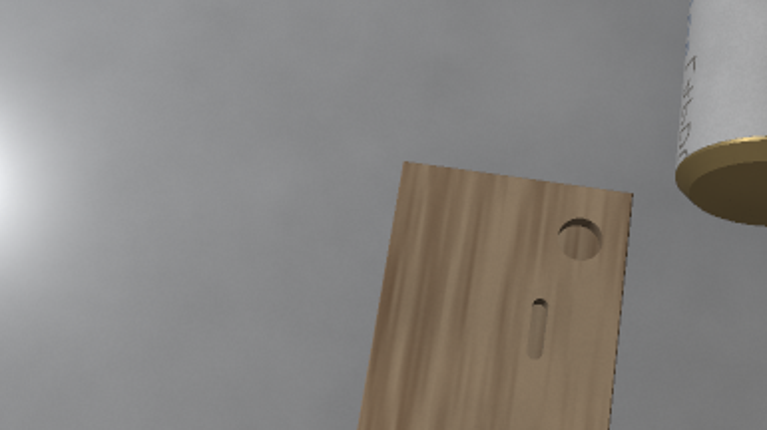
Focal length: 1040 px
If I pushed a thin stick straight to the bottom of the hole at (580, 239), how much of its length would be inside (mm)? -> 6 mm
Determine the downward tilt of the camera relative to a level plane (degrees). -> 69°
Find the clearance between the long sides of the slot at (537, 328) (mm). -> 4 mm
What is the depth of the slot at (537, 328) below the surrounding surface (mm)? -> 6 mm
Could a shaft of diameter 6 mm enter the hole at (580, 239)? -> Yes
